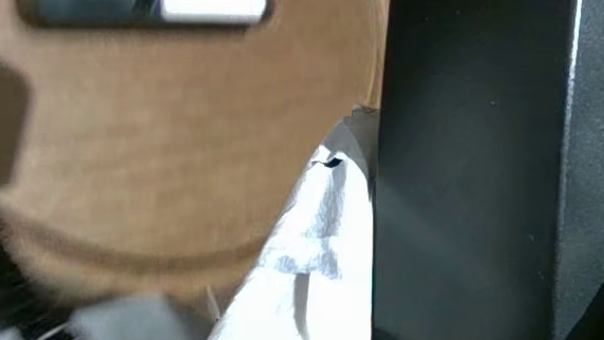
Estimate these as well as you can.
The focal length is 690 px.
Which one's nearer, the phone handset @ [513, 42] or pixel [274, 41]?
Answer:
The phone handset @ [513, 42].
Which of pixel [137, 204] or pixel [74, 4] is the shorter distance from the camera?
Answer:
Pixel [74, 4].
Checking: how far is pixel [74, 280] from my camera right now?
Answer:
16.2 inches.
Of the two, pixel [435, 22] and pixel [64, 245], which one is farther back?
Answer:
Pixel [64, 245].
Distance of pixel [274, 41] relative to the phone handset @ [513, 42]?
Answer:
17.2 inches.
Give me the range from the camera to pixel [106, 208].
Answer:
17.0 inches.
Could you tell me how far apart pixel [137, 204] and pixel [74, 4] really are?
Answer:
5.0 inches.
